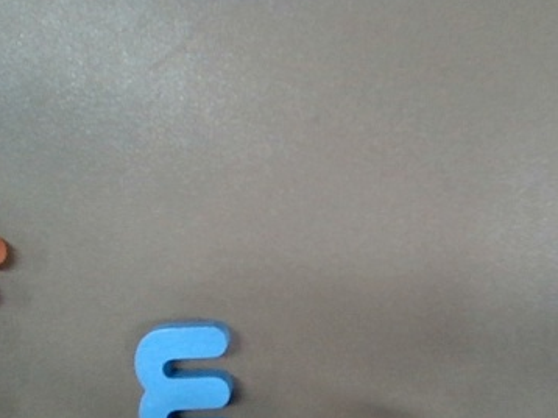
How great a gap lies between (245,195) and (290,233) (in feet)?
0.05

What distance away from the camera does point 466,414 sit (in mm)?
161

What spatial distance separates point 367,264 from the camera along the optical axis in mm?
163

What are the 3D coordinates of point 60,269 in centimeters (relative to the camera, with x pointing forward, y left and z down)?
(16.9, 5.9, 1.7)

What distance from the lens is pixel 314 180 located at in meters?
0.16

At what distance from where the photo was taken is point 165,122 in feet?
0.55

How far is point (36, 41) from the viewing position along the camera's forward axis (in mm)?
168

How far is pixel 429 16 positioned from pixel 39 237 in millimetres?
120

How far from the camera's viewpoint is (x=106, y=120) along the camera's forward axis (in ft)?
0.55

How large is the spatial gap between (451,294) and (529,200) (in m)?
0.03

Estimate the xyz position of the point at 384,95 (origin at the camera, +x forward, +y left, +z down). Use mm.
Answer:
(162, -28, -30)

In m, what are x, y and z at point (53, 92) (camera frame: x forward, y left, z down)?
(0.168, 0.059, -0.030)

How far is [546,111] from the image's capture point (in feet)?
0.52

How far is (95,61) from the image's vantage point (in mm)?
167

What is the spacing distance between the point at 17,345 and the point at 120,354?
0.03 metres

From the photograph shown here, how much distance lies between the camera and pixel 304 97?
16.3 cm

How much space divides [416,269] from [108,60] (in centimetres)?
9.9

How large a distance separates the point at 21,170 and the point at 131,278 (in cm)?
4.1
